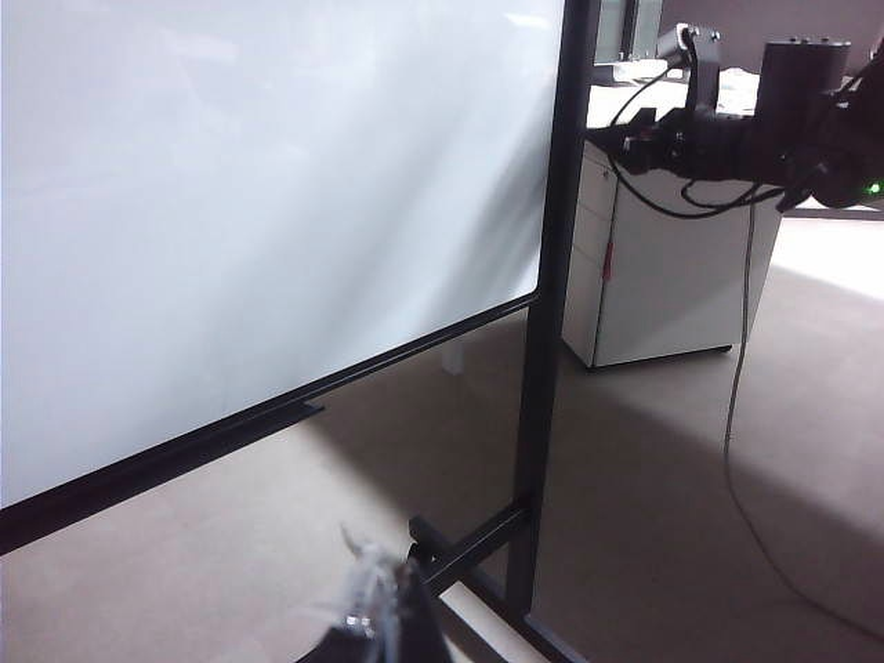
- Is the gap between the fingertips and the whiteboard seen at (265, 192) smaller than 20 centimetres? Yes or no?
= No
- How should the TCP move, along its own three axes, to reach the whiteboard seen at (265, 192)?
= Left 12.9 centimetres, down 5.0 centimetres and forward 37.6 centimetres
